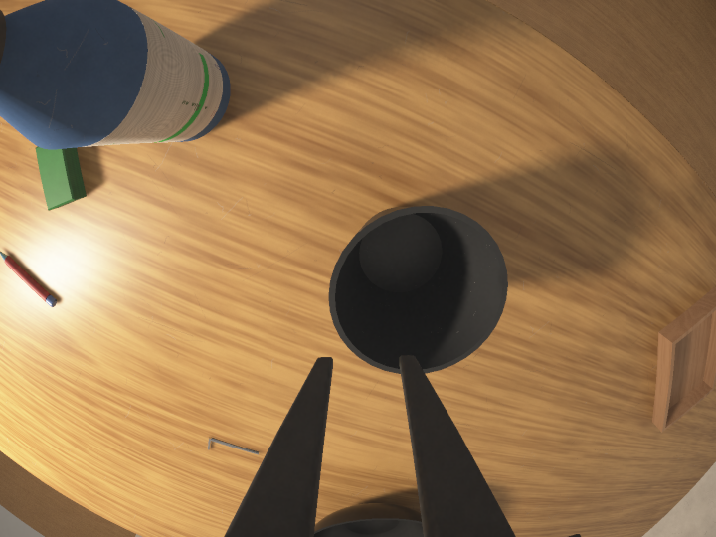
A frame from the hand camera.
range to the bottle at (104, 77): 84 millimeters.
depth reading for the tray at (687, 362): 287 millimeters.
depth of the cup at (418, 287): 242 millimeters.
Euclidean distance the pen at (29, 280) to the bowl at (371, 525): 444 millimeters.
the bowl at (371, 525) z-depth: 342 millimeters.
closest between the block at (60, 176) and the hex key at (230, 445): The block.
camera range to the spot at pixel (340, 293): 176 millimeters.
